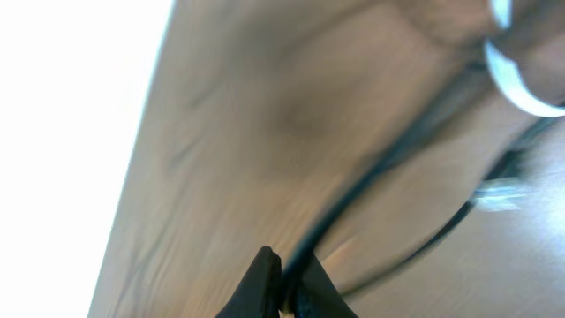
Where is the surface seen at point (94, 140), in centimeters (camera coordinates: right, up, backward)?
(-27.3, 2.6, -40.9)

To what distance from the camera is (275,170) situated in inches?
11.47

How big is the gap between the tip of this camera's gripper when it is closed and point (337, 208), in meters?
0.173

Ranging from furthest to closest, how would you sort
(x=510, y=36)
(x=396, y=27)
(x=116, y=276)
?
1. (x=116, y=276)
2. (x=396, y=27)
3. (x=510, y=36)

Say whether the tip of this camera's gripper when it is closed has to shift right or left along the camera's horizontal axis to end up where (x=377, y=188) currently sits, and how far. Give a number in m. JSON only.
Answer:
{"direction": "right", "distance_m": 0.079}

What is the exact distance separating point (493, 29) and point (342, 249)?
0.205 m

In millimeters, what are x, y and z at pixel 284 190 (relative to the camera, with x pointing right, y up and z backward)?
(0, -31, -288)

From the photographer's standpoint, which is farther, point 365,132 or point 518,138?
point 365,132

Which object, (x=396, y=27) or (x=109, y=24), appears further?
(x=109, y=24)

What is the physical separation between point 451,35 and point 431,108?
0.053 meters

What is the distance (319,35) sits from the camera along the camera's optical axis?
0.256 metres

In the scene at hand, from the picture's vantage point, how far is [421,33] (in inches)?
8.46

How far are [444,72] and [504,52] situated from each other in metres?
0.037

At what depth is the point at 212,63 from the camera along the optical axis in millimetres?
324

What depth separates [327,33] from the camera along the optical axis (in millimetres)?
253

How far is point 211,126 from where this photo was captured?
33.2cm

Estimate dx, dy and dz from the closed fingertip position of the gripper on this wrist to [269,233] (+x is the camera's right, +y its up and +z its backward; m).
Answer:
(-0.014, -0.044, -0.206)

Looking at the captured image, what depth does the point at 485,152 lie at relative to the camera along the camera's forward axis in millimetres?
200

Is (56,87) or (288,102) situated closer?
(288,102)

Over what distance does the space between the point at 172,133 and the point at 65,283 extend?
1.240ft

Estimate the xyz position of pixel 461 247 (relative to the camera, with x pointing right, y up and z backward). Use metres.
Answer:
(0.133, -0.066, -0.213)

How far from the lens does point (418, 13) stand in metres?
0.215

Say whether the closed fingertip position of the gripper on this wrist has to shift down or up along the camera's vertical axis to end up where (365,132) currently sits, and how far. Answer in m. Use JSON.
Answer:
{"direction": "up", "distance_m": 0.057}

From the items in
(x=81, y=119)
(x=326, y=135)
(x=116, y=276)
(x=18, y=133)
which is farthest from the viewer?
(x=116, y=276)

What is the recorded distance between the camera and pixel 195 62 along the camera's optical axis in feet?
1.106

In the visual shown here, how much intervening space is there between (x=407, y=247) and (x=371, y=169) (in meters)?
0.070

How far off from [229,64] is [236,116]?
57mm
